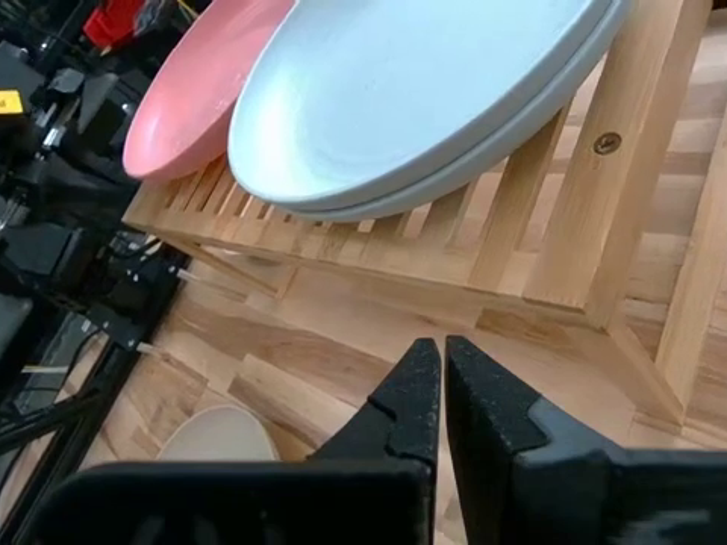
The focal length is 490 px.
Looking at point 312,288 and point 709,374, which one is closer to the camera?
point 709,374

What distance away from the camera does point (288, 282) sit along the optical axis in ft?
1.733

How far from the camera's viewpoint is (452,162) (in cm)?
14.7

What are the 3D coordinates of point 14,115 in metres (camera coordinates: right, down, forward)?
(-0.252, -0.114, 0.367)

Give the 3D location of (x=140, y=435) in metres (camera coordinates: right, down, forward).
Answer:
(-0.259, 0.190, 0.583)

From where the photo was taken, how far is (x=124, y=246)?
0.698m

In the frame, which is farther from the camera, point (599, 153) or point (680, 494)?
point (599, 153)

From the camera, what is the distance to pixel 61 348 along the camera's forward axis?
85.6 cm

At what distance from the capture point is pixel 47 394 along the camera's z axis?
810mm

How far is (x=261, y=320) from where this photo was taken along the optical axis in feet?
1.748

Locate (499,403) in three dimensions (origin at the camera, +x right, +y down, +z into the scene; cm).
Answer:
(2.0, 1.9, 7.2)

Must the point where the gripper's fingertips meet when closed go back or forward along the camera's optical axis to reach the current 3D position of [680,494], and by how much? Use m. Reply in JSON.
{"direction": "back", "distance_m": 0.075}

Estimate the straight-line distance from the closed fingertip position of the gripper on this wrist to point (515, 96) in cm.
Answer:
7.7

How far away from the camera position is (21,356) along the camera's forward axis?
90.4 centimetres

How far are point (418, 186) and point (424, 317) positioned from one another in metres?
0.246

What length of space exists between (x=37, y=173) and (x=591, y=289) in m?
0.406

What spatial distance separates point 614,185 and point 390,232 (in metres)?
0.089

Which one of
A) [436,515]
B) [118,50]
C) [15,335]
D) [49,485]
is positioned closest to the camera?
[436,515]

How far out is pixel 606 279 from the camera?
0.144m

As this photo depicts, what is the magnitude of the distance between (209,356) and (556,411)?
539 millimetres

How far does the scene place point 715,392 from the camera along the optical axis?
0.807 ft

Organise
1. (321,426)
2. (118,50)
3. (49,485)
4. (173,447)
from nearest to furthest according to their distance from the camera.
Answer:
(321,426) → (173,447) → (49,485) → (118,50)

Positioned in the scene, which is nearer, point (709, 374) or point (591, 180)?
point (591, 180)

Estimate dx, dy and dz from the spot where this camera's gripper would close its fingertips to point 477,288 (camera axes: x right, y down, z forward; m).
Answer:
(0.022, -0.014, 0.056)

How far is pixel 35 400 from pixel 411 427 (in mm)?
961

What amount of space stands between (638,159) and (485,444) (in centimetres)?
12.3

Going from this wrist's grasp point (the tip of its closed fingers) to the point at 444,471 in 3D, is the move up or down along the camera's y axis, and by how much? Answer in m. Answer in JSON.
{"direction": "down", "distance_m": 0.115}
